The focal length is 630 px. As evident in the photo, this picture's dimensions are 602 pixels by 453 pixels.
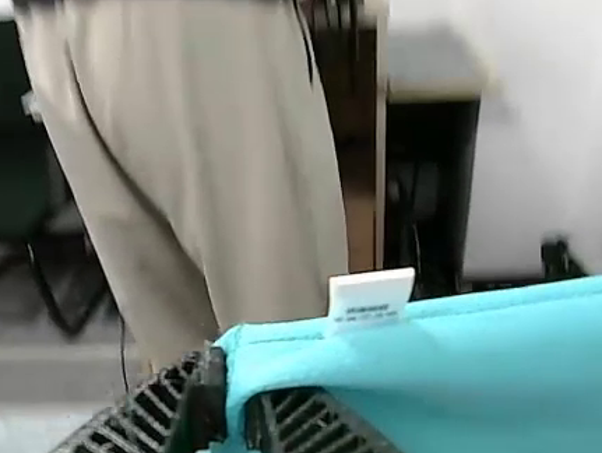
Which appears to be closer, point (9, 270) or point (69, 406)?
point (69, 406)

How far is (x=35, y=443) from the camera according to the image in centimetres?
62.5

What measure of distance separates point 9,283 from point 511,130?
1.612 metres

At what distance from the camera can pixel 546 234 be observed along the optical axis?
62.96 inches

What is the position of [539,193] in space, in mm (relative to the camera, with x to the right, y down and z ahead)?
(561, -76, 1557)

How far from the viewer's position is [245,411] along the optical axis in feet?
0.393

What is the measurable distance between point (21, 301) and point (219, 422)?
204.6 centimetres

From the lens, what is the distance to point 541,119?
1.479m

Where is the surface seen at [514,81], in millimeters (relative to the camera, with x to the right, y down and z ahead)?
(467, -316, 1458)

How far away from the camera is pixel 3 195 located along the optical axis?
172.9 cm

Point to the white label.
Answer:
[370, 298]

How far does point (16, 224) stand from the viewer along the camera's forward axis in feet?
5.026

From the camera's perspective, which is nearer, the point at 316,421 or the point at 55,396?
the point at 316,421

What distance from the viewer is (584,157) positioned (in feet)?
4.907

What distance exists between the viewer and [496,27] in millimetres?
1418

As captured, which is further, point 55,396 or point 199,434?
point 55,396

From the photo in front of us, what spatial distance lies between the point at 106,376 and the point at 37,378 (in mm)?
193

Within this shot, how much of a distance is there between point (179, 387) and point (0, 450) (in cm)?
61.0
